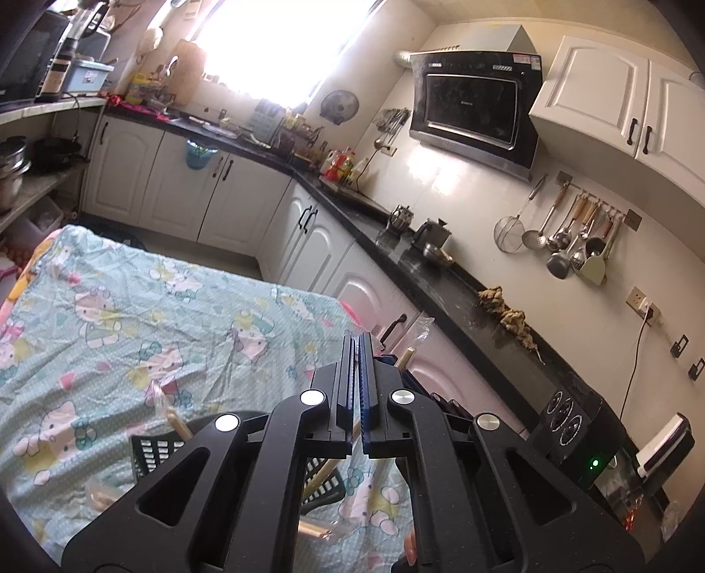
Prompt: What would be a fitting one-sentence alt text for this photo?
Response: A black two-fingered gripper reaches over a table with a cartoon-patterned cloth in a kitchen with white cabinets and dark countertops.

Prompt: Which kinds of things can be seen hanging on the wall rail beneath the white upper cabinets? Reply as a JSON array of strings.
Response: ["strainer", "ladles and spoons", "spatula"]

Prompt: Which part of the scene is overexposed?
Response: The window

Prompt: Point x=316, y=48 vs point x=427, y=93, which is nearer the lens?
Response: Point x=427, y=93, it seems.

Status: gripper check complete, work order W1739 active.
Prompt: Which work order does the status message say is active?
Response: W1739

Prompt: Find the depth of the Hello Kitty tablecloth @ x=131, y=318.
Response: Roughly 12.7 inches.

